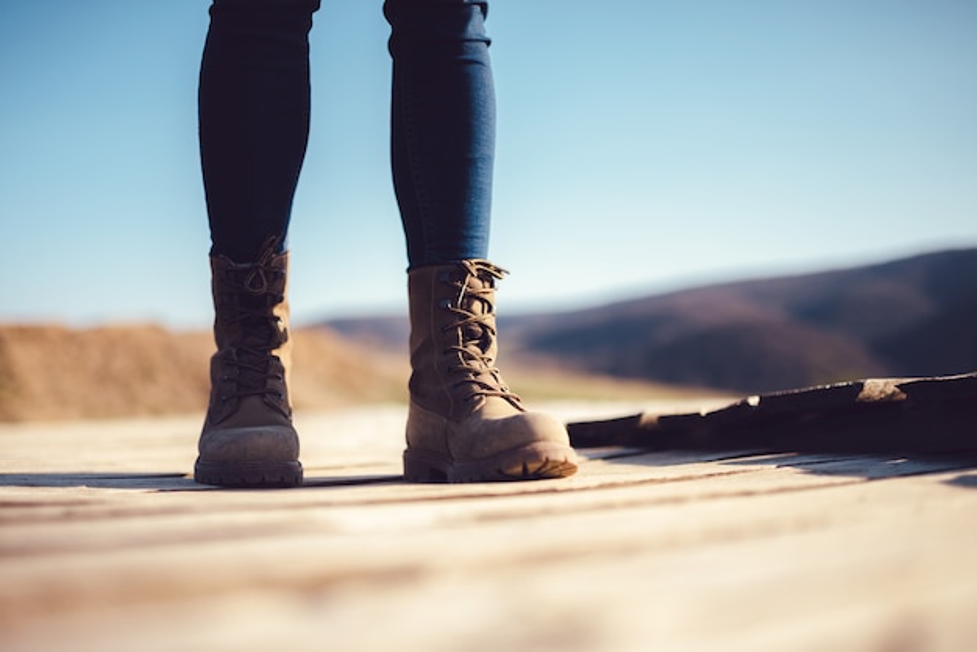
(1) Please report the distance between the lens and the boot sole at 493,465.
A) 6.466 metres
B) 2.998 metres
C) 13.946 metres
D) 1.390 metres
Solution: D
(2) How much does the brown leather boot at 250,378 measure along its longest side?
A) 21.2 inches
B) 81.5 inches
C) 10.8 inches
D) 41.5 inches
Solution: C
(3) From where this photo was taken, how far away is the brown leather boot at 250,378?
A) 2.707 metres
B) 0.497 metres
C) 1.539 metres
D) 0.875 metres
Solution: C
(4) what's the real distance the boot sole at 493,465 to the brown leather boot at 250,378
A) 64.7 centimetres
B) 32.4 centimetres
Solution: B
